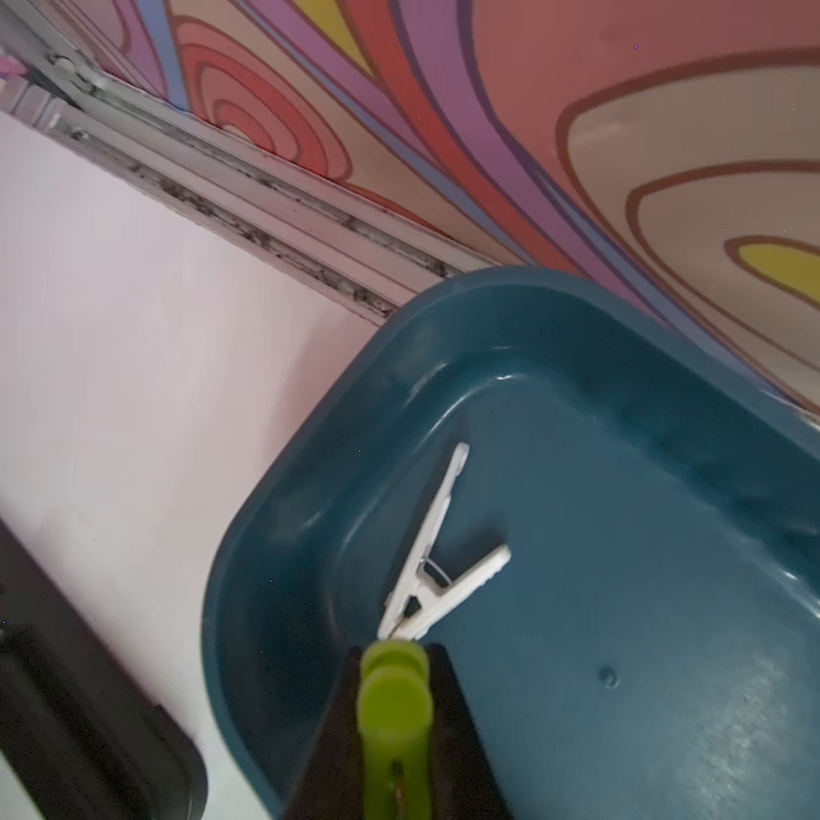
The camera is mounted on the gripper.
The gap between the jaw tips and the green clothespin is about 28 millimetres.
